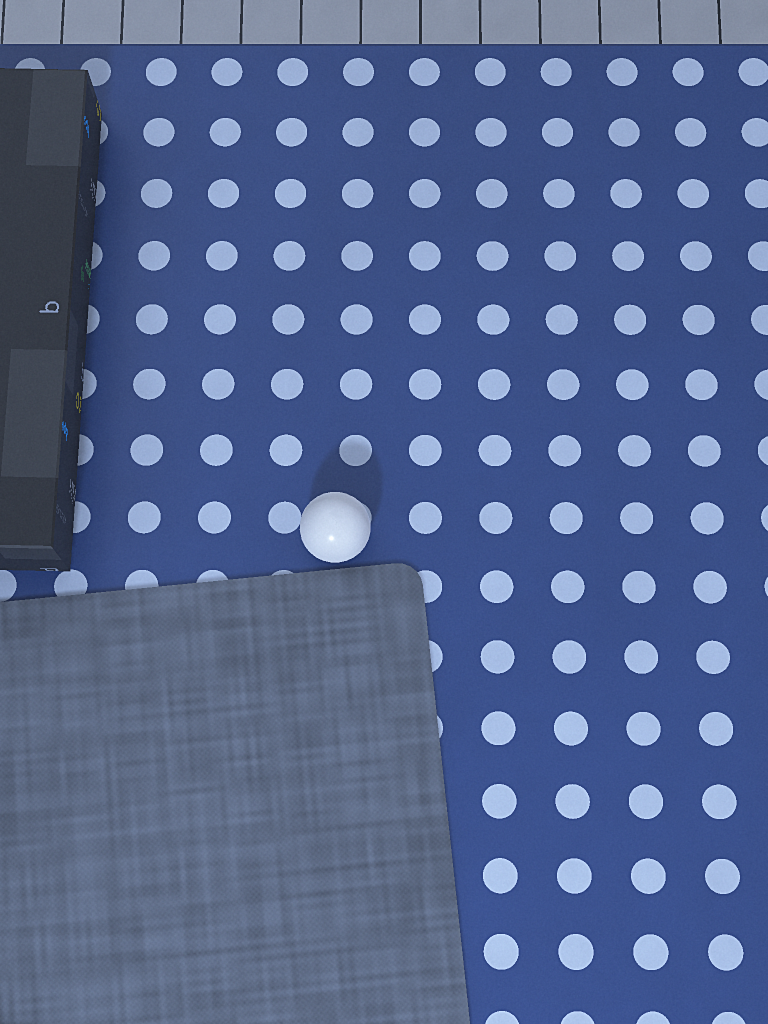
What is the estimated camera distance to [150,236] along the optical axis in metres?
0.70

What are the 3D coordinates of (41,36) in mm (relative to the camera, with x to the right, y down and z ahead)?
(-267, -370, 1445)

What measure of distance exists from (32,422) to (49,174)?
3.68 inches

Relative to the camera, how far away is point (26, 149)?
0.67 meters

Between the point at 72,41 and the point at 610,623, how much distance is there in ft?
3.08

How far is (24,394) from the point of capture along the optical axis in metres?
0.65

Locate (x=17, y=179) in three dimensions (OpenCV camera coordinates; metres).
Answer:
(-0.132, -0.120, 0.667)

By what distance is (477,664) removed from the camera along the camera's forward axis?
65.7 cm

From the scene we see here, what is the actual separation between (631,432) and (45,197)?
0.23m

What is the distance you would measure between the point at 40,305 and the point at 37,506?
0.241 feet

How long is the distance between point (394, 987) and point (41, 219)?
29.6 cm

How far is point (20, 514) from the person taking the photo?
2.083ft

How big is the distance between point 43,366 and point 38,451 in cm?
3.1

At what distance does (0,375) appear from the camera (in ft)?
2.13

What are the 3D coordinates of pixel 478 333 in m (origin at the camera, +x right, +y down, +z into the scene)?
(0.035, -0.066, 0.689)

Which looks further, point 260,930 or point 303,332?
point 303,332

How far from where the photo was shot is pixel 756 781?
2.118ft

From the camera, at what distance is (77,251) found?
66.6 cm

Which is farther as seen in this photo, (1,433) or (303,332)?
(303,332)

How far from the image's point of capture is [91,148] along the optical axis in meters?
0.69
